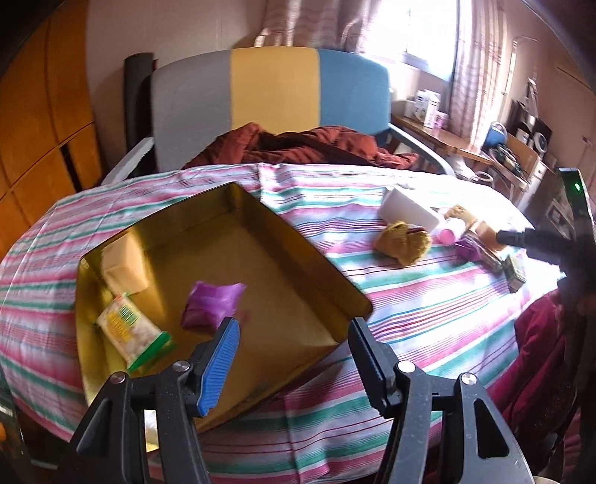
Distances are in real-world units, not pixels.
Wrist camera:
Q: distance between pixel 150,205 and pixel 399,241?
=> 45.3 cm
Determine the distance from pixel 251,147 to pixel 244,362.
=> 59.2 cm
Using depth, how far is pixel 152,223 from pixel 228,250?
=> 12.8 cm
